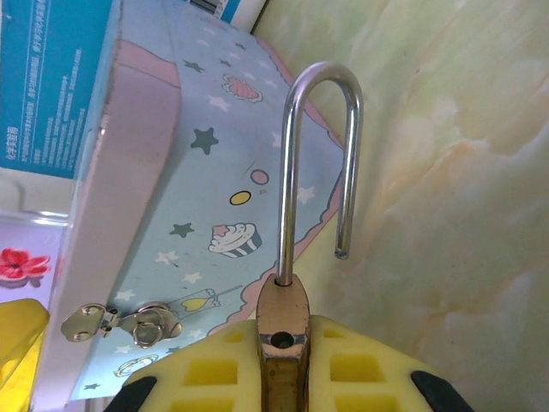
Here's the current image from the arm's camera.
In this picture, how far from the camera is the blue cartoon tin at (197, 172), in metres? 0.088 m.
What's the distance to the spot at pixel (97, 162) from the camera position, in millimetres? 76 mm.
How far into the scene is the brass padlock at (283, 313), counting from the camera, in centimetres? 7.9 cm.
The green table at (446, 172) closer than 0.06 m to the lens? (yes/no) No.
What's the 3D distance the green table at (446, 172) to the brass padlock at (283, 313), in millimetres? 53 mm.
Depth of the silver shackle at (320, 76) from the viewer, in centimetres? 7.8 cm.
